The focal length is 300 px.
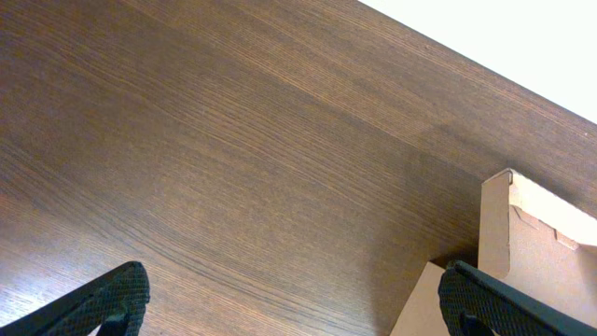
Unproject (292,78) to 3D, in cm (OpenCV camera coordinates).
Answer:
(-0.9, -12.0, 40.4)

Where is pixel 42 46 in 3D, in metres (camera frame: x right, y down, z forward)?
(-0.321, -0.153, 0.375)

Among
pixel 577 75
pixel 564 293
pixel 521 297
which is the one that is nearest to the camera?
pixel 521 297

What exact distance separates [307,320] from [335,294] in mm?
49

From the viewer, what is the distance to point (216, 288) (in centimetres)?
37.9

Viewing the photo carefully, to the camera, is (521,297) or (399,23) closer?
(521,297)

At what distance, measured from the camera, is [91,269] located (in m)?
0.365

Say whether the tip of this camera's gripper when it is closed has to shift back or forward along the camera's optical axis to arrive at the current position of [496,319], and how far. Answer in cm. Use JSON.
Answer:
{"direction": "back", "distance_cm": 2.6}

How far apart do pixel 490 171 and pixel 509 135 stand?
0.200 feet

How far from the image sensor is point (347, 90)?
1.350ft

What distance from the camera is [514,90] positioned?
437mm

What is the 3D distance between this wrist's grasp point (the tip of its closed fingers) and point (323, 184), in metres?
0.307

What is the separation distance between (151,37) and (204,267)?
0.303 metres

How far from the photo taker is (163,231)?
0.376 meters

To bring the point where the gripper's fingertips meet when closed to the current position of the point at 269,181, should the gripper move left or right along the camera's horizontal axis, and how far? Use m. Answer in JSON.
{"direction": "left", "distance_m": 0.038}

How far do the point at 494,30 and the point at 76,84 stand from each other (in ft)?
1.710

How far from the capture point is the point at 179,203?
38.1 cm

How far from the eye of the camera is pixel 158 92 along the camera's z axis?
386mm

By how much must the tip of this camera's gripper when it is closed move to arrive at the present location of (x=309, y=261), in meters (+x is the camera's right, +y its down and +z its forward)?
(0.014, 0.087, 0.298)

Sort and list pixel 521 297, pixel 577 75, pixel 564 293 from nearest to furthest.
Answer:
pixel 521 297, pixel 564 293, pixel 577 75

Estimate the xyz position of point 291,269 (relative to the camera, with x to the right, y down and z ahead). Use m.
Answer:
(-0.010, 0.129, 0.390)

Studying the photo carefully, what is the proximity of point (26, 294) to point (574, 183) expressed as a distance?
743mm

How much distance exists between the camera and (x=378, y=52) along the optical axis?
419 mm

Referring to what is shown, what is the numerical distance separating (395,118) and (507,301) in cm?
37.3

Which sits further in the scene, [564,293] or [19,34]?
[19,34]

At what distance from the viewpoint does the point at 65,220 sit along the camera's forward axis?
36.6 centimetres

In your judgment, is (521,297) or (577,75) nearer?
(521,297)
